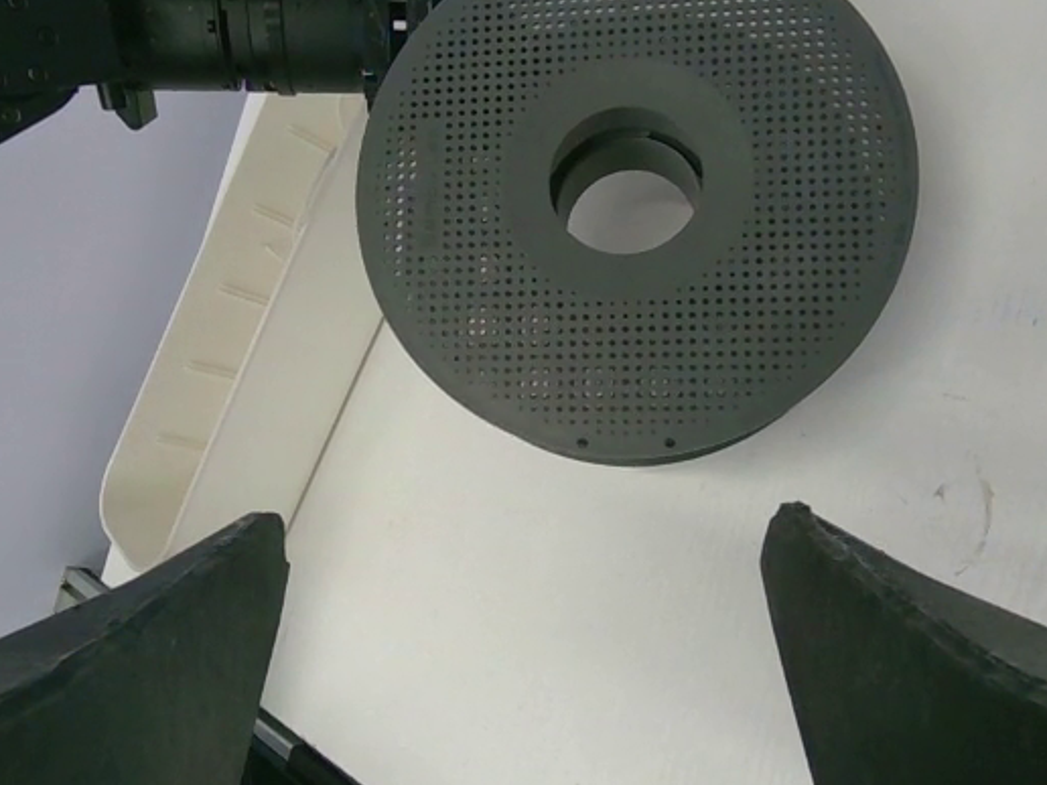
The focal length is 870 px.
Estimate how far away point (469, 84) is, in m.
0.30
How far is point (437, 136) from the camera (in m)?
0.30
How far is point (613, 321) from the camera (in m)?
0.28
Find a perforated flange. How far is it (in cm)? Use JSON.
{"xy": [646, 47], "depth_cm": 28.8}
